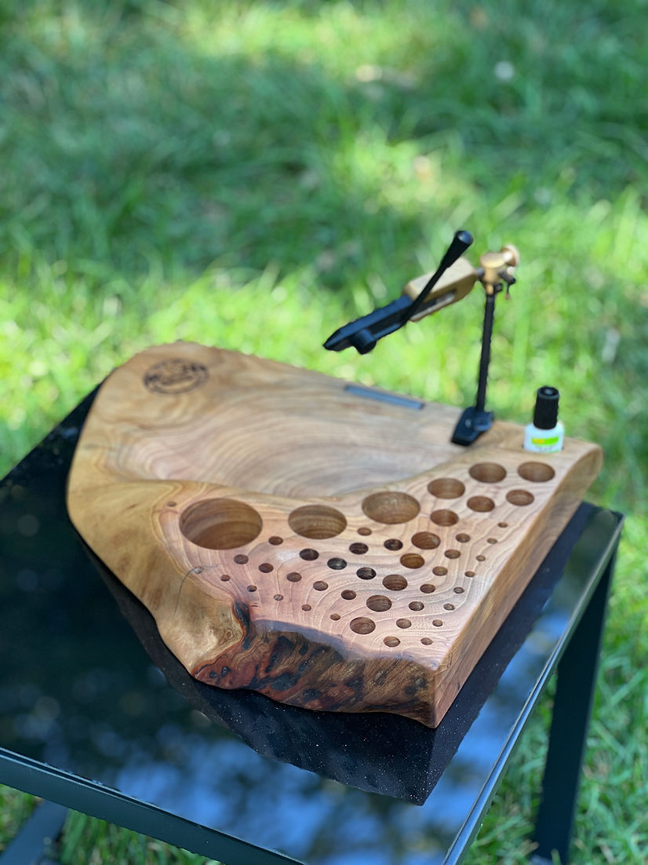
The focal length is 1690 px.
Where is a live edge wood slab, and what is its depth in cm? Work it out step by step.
Position in the image: (314, 528)
Edges: (76, 464), (526, 580)
Size in pixels = √((526 − 76)² + (580 − 464)²) = 465 px
Physical size ≈ 34.0 cm
Depth = focal length × physical size ÷ size in pixels = 1690 × 34.0 ÷ 465 = 123.6 cm
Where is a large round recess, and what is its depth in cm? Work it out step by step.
Position in the image: (220, 523)
Edges: (180, 523), (263, 524)
Size in pixels = √((263 − 180)² + (524 − 523)²) = 83 px
Physical size ≈ 6.1 cm
Depth = focal length × physical size ÷ size in pixels = 1690 × 6.1 ÷ 83 = 124.2 cm
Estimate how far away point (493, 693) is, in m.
1.16
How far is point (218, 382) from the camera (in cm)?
142.4
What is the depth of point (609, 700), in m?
1.62
